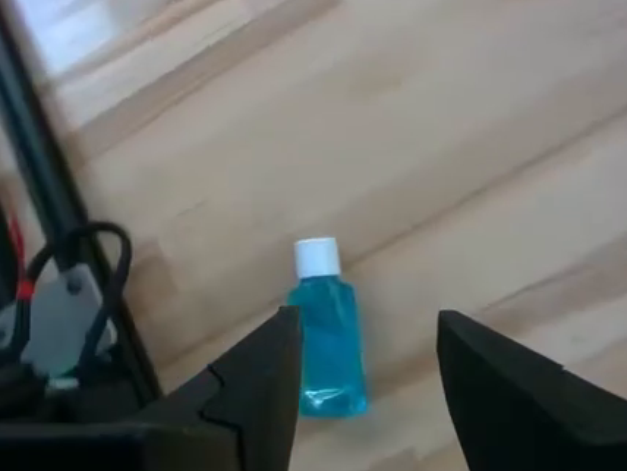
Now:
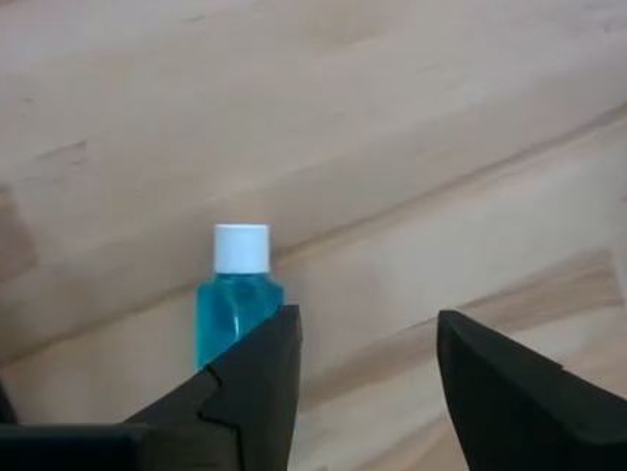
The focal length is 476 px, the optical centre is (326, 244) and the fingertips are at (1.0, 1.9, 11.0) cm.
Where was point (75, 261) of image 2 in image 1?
[204, 285]
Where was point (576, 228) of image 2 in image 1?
[625, 205]
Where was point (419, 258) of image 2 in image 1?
[475, 250]
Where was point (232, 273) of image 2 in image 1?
[311, 277]
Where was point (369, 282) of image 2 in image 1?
[434, 275]
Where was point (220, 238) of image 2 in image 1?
[299, 251]
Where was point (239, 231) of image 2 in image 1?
[312, 244]
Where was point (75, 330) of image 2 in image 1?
[207, 337]
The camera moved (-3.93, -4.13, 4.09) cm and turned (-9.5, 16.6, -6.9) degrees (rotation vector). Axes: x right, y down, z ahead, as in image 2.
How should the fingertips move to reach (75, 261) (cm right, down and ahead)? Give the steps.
Match in image 1: (204, 285)
Lens distortion: small
Corrected for the turn = (204, 285) rotated by (9.5, -16.6, 6.9) degrees = (40, 180)
Shift in y = 180 - 261 = -81 px
Pixels from centre = 180 - 244 = -64 px
Depth = (focal length * move down - pixels from centre * move ahead) / shift = (476 * (-4.13) - (-64) * 4.09) / (-81) = (-1965.88 - (-261.76)) / (-81) = -1704.12 / (-81) = 21.0 cm
Right of the camera = (x - centre x) * depth / focal length = (75 - 326) * 21.0 / 476 = -11.1 cm
Down from the camera = (y - centre y) * depth / focal length = (261 - 244) * 21.0 / 476 = 0.8 cm
Offset = (right, down, depth) - fingertips = (-11.1, 0.8, 21.0) - (1.0, 1.9, 11.0) = (-12.1, -1.1, 10.0) cm
Between the fingers? no
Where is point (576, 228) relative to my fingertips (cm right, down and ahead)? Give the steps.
Match in image 1: (625, 205)
Lens distortion: small
Corrected for the turn = (625, 205) rotated by (9.5, -16.6, 6.9) degrees = (469, 159)
Shift in x = 469 - 576 = -107 px
Pixels from centre = 469 - 326 = 143 px
Depth = (focal length * move right - pixels from centre * move ahead) / shift = (476 * (-3.93) - 143 * 4.09) / (-107) = (-1870.68 - 584.87) / (-107) = -2455.55 / (-107) = 22.9 cm
Right of the camera = (x - centre x) * depth / focal length = (576 - 326) * 22.9 / 476 = 12.0 cm
Down from the camera = (y - centre y) * depth / focal length = (228 - 244) * 22.9 / 476 = -0.8 cm
Offset = (right, down, depth) - fingertips = (12.0, -0.8, 22.9) - (1.0, 1.9, 11.0) = (11.0, -2.7, 11.9) cm
Between the fingers? no
